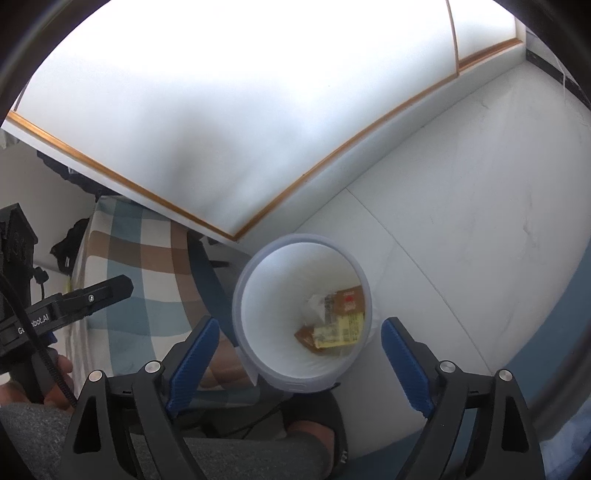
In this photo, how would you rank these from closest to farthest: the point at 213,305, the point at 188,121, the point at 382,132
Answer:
the point at 188,121
the point at 213,305
the point at 382,132

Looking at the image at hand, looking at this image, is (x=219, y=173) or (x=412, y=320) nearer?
(x=219, y=173)

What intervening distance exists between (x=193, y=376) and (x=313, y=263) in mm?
286

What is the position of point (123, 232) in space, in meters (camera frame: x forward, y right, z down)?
(0.317, -0.318, -0.043)

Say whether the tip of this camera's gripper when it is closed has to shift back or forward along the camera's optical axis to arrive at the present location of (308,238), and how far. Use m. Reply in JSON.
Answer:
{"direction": "forward", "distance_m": 0.165}

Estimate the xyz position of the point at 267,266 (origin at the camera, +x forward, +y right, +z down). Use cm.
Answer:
(32.5, -4.7, 1.4)

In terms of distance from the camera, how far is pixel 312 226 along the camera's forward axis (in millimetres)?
564

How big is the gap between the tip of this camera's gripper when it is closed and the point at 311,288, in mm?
315

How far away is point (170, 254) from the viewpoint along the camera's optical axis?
371 millimetres

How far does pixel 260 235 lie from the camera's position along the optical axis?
0.531 metres

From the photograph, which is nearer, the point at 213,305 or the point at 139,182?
the point at 139,182

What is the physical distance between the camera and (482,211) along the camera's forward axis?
37.5 cm

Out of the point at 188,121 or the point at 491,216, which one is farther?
the point at 491,216

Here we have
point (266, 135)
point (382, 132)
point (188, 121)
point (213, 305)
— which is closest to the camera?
point (188, 121)

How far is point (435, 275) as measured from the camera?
398 millimetres

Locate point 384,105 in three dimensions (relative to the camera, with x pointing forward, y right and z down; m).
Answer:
(0.387, 0.180, -0.325)

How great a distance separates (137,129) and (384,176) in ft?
1.714

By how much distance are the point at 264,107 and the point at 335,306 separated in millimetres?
380

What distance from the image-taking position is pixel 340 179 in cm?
51.1

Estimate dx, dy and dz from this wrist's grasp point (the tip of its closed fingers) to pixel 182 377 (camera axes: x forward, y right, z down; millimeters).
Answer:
(-61, -46, 9)

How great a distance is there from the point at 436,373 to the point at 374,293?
39.7 centimetres

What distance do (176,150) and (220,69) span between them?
5.42 inches

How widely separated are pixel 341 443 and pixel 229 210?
0.521 meters

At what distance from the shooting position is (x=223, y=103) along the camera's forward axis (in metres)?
0.263

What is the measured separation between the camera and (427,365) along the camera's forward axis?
0.227 ft

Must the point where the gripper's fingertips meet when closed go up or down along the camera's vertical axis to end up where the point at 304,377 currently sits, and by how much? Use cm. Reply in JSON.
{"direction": "down", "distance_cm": 11.8}

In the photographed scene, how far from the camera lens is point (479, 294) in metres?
0.342
